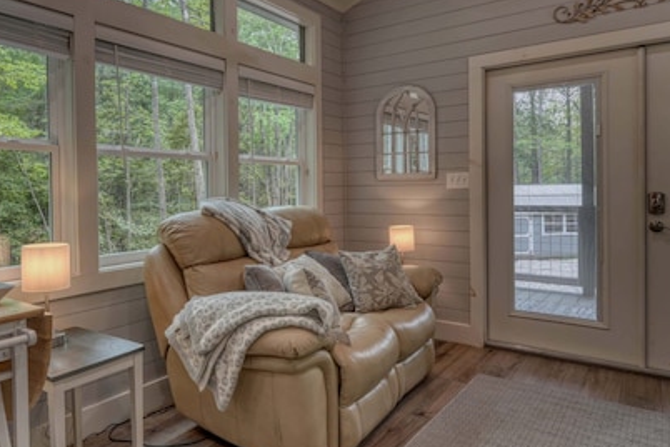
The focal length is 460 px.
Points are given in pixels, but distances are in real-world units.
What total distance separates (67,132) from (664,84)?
139 inches

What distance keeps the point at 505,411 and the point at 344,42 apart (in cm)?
321

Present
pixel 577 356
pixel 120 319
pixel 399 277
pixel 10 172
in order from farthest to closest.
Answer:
pixel 577 356, pixel 399 277, pixel 120 319, pixel 10 172

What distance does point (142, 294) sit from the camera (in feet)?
8.41

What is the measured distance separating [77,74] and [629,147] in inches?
132

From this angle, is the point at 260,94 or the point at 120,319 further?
the point at 260,94

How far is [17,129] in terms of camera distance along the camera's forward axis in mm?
2058

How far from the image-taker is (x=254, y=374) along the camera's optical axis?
199 cm

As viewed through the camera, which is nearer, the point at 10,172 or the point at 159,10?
the point at 10,172

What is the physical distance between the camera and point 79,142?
2.21 m

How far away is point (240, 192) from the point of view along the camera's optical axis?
3.27 metres

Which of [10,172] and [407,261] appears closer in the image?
[10,172]

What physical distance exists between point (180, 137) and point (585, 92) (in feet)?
9.00

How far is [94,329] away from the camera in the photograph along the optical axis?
7.64ft

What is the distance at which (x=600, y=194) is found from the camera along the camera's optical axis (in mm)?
3278

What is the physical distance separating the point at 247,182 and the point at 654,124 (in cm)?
270

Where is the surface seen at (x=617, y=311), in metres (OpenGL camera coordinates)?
(1.86, -0.57, -3.29)

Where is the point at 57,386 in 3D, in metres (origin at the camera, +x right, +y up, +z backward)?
(-1.02, -0.59, -1.64)

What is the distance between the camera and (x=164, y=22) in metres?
2.58

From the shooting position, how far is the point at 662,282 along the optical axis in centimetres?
316

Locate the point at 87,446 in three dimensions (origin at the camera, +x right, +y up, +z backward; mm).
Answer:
(-1200, -1065, -2195)

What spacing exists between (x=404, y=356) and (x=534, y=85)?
85.7 inches

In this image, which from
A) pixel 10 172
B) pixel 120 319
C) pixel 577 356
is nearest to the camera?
pixel 10 172
